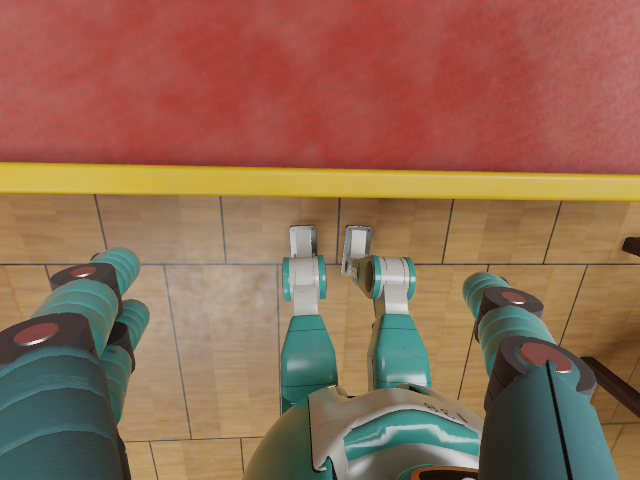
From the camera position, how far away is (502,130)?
10.73 inches

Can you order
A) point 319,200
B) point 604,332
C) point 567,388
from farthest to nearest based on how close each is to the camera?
1. point 604,332
2. point 319,200
3. point 567,388

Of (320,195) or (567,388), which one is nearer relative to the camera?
(567,388)

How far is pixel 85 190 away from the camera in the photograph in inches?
10.01

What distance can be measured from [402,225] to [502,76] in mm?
885

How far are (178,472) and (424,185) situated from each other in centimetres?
187.7

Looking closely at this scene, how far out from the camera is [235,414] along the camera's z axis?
1380mm

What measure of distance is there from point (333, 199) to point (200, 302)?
0.657m

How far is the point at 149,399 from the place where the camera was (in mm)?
1323

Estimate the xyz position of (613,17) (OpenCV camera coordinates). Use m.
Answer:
(0.242, -0.183, 0.248)

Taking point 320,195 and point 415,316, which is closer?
point 320,195

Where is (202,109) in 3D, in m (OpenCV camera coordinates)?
(-0.099, -0.110, 0.252)

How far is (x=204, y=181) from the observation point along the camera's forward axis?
0.257 metres

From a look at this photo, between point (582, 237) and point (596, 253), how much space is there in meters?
0.107

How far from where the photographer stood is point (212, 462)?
147.3 centimetres

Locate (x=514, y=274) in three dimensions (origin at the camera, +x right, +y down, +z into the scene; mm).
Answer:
(792, 140, 1223)

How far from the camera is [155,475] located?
1479 millimetres

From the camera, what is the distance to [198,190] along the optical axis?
259 millimetres

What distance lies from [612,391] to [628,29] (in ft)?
5.203

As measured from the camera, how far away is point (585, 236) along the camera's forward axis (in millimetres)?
1185

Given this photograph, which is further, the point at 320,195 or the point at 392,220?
the point at 392,220

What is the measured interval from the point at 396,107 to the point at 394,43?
4.8 cm

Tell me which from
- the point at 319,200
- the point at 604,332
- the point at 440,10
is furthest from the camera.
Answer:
the point at 604,332
